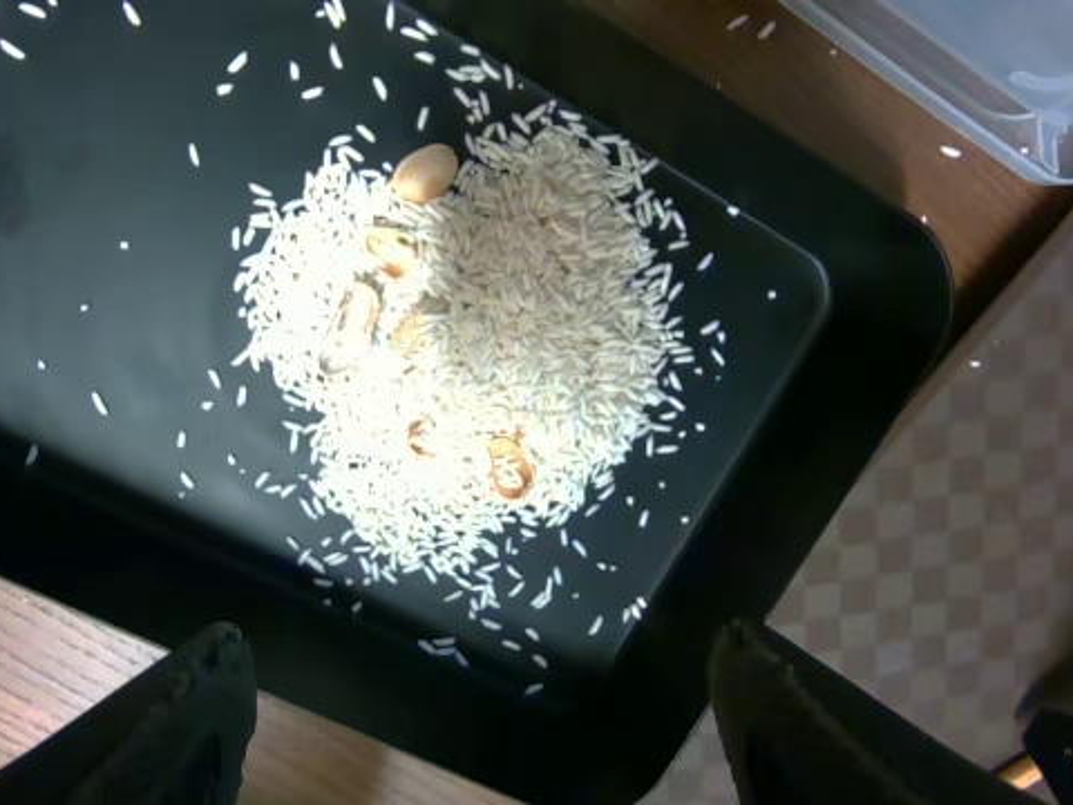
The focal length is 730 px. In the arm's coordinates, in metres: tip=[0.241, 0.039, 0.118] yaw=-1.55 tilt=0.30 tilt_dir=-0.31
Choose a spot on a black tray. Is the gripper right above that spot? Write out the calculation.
Black tray: at (832, 349)
Where the gripper would land: (433, 443)
Gap right in the picture ≈ 0.120 m
Gap up in the picture ≈ 0.030 m
Picture right, in the arm's axes = (cos(yaw), sin(yaw)) = (cos(-1.55), sin(-1.55)) = (0.021, -1.000)
Picture up, in the arm's axes = (-sin(yaw), cos(yaw)) = (1.000, 0.021)
Move = gap right × picture right + gap up × picture up = 0.120 × (0.021, -1.000) + 0.030 × (1.000, 0.021) = (0.033, -0.119) m
Target = tip + move = (0.241, 0.039) + (0.033, -0.119) = (0.274, -0.080) m
Distance to move = √(0.033² + (-0.119)²) = 0.123 m
Lined up (within 0.02 m)? 0.123 ≥ 0.02, so no
